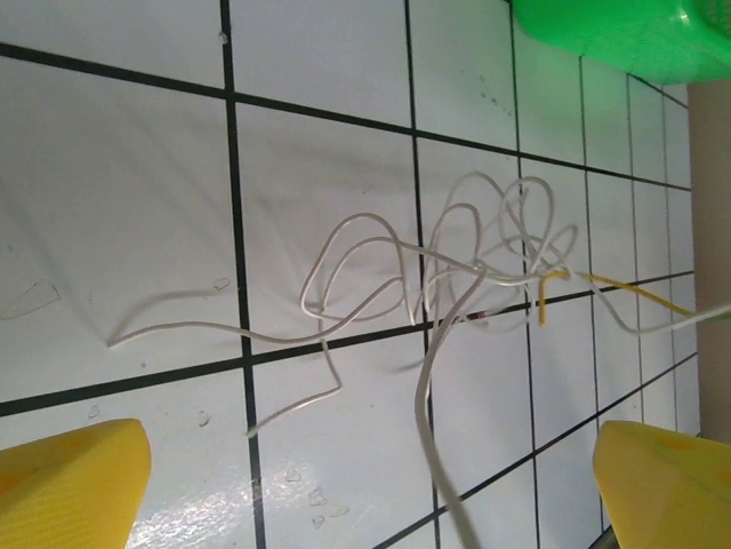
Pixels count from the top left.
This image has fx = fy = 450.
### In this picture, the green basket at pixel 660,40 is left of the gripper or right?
Right

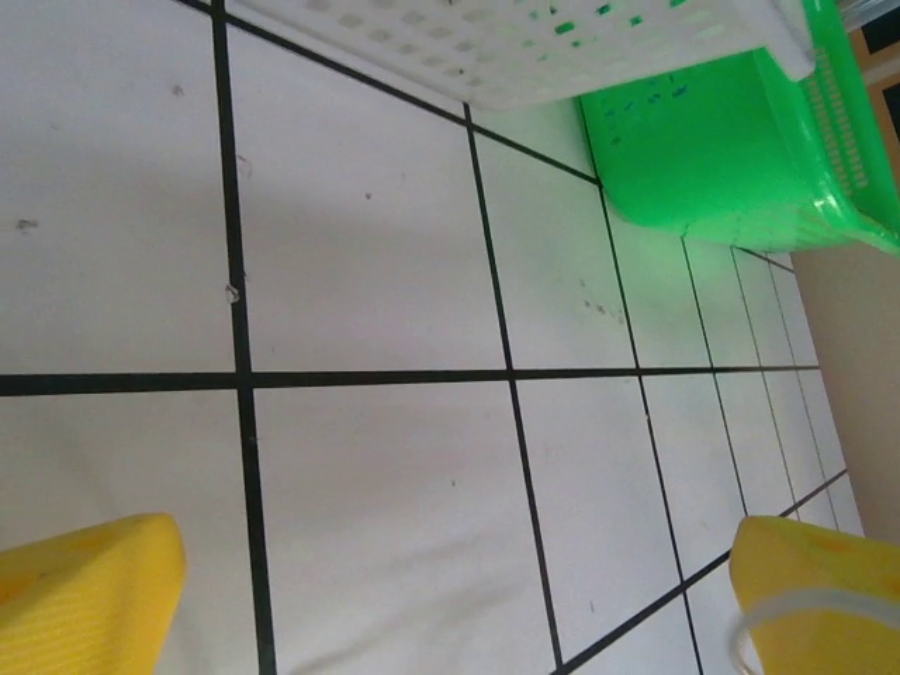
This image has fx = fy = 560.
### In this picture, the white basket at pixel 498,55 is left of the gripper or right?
Right

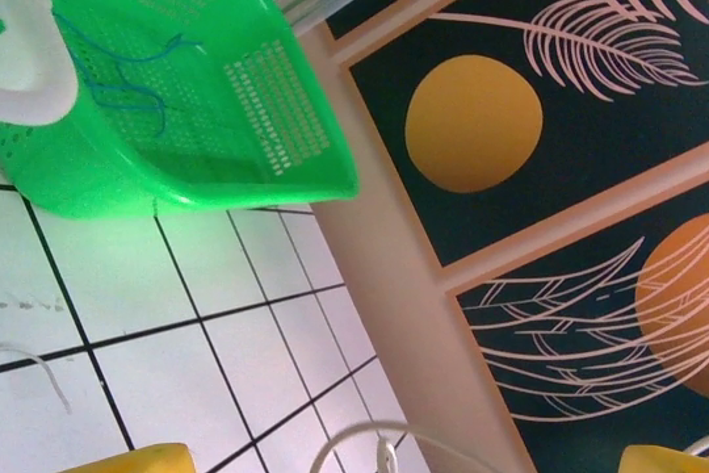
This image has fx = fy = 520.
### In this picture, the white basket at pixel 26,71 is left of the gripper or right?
Left

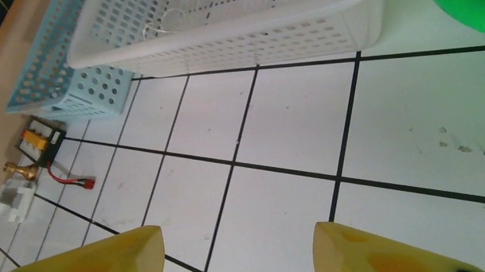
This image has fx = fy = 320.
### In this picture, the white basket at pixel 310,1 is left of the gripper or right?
Right

